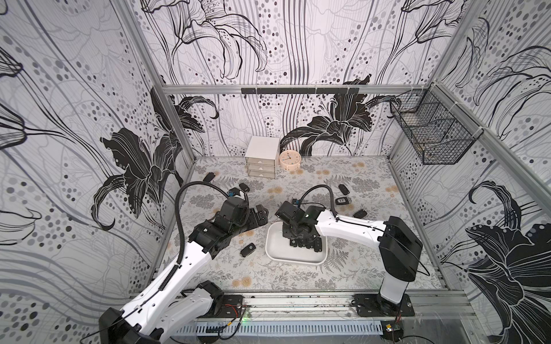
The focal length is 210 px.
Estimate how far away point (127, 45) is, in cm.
75.0
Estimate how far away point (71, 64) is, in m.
0.545
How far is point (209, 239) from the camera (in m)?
0.506
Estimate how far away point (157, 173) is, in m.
0.933
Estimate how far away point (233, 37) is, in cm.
79.3
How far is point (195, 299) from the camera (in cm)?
59.5
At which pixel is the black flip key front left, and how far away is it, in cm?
(247, 250), 88.2 cm
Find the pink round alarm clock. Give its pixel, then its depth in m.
(289, 160), 1.187 m
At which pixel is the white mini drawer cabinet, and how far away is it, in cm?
(261, 156), 104.1 cm
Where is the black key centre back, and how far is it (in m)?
(243, 186), 1.093 m
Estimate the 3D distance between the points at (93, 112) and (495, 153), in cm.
120.3
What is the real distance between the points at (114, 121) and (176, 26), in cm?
40.7
